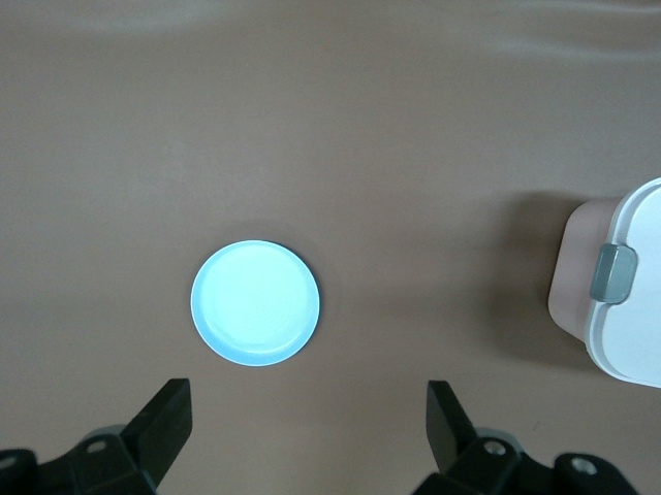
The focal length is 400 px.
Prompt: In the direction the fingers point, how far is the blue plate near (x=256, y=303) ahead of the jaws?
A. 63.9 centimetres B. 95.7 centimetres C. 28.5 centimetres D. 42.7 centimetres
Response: D

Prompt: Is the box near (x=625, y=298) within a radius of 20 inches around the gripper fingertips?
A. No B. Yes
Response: B

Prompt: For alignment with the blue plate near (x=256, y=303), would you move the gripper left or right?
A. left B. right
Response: A

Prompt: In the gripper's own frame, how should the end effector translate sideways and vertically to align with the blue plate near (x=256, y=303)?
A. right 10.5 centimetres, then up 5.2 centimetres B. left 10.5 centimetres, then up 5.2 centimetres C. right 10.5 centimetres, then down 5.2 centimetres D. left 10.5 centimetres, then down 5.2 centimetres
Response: D

